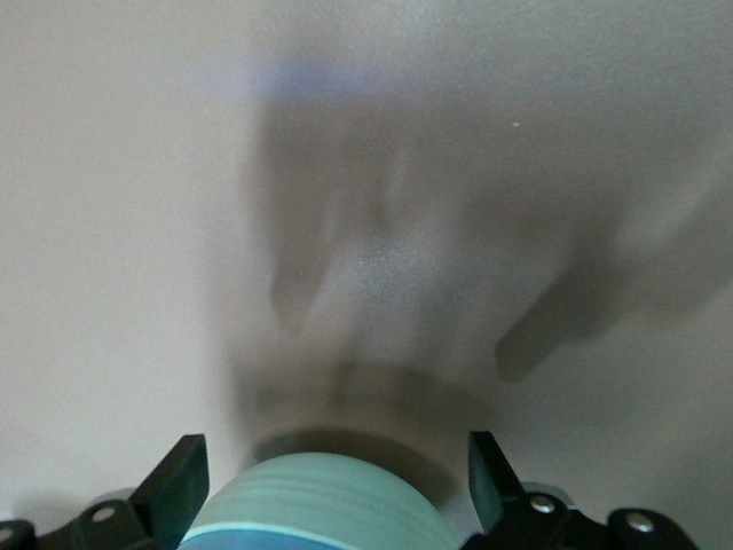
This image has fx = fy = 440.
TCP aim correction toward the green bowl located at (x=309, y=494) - Left by 1.1 cm / down by 1.9 cm.
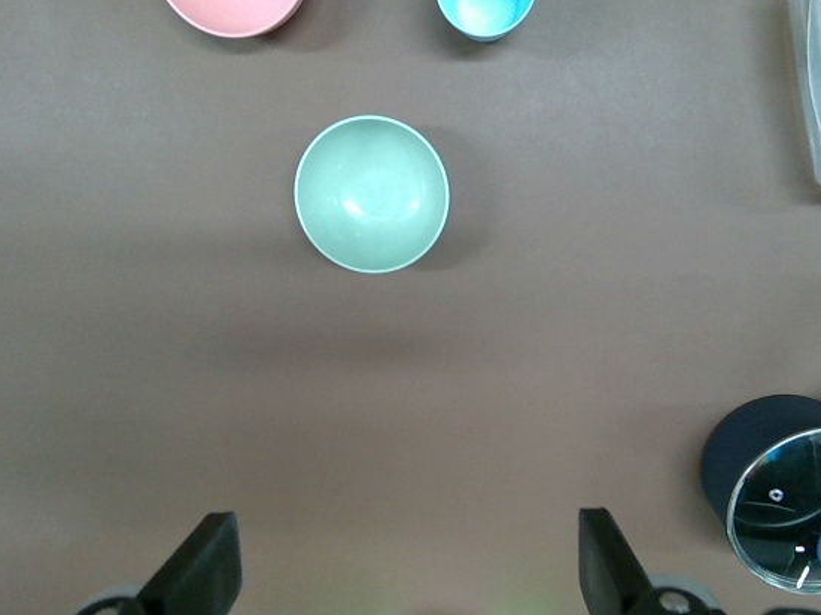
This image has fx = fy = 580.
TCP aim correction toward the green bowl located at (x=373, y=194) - Left by 5.7 cm / up by 12.2 cm.
